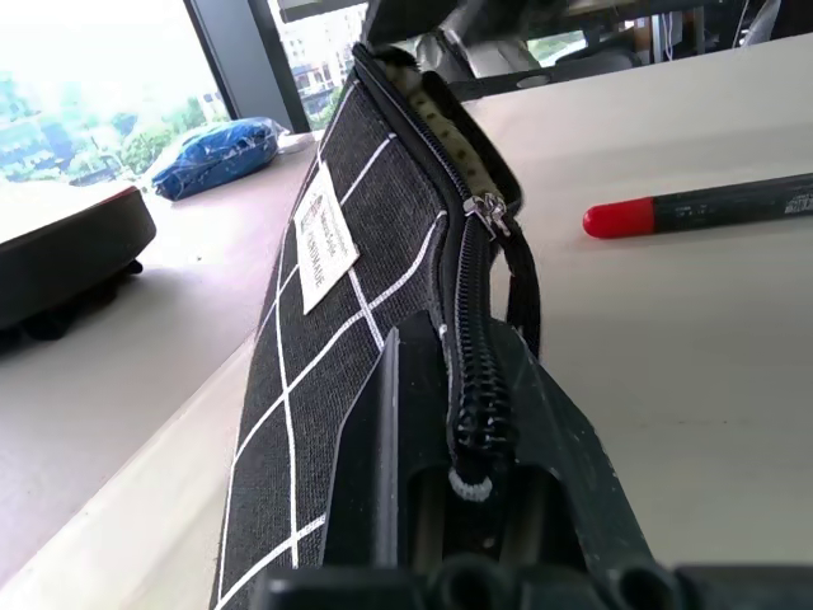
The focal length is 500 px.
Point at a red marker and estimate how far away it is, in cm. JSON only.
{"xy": [780, 197], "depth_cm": 22.1}
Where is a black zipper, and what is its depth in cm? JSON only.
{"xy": [480, 435], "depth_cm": 6.4}
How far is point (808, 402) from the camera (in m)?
0.151
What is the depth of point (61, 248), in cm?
31.4
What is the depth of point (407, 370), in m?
0.074
